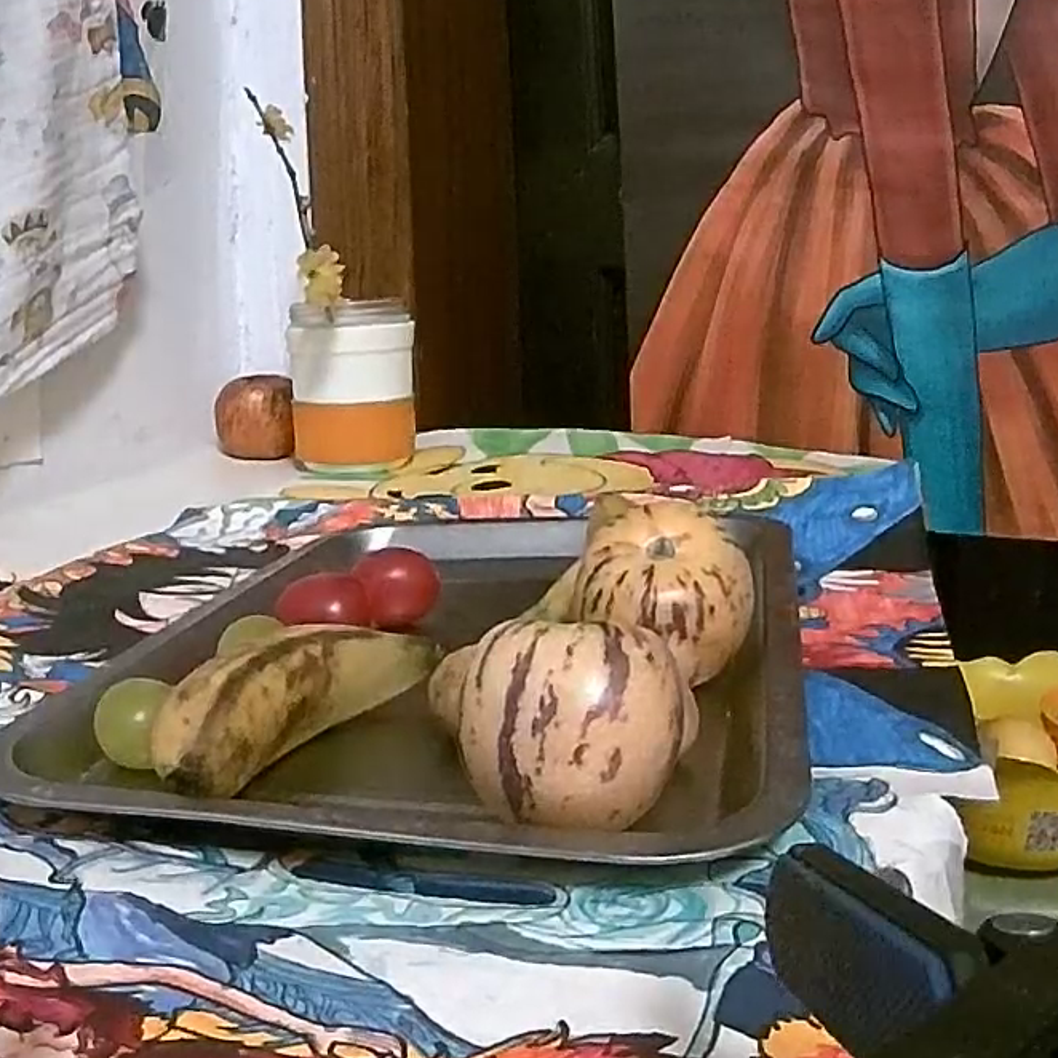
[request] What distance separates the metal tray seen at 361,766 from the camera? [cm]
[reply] 31 cm.
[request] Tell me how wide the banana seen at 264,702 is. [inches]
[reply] 1 in.
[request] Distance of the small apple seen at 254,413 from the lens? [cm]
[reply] 81 cm.
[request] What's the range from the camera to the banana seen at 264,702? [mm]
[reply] 296 mm.
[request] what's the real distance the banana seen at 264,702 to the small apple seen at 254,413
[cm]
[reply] 54 cm.
